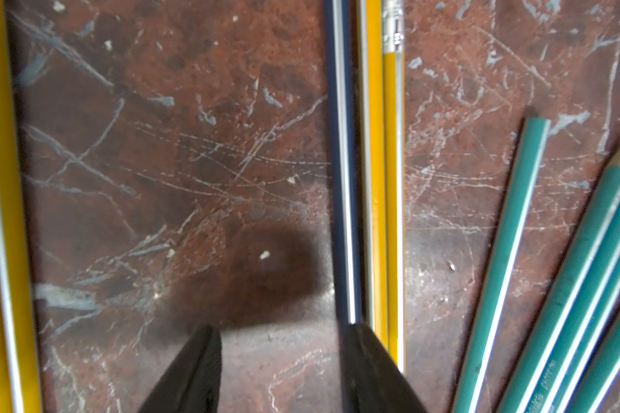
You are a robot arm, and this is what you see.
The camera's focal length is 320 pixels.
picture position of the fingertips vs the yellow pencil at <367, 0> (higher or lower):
lower
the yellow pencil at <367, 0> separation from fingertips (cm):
9.7
